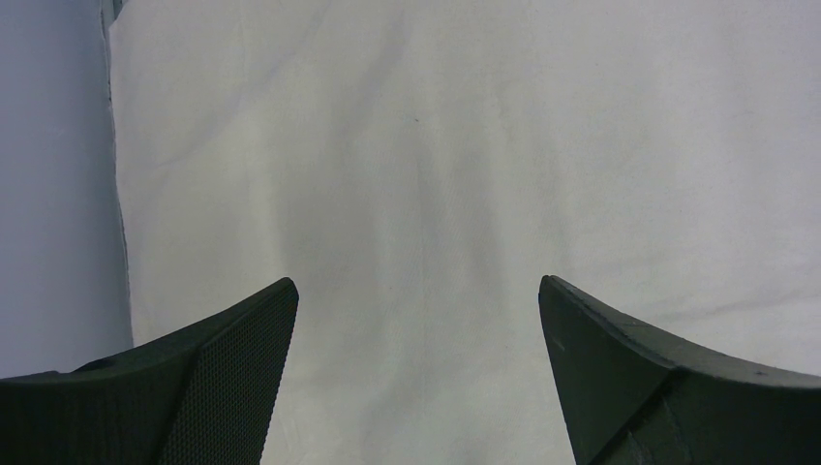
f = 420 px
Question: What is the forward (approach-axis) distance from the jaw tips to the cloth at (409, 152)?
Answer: 0.153 meters

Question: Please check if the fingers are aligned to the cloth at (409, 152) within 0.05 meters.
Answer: No

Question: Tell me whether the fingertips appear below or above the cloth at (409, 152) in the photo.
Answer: Below

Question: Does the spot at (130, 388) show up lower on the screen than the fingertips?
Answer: Yes

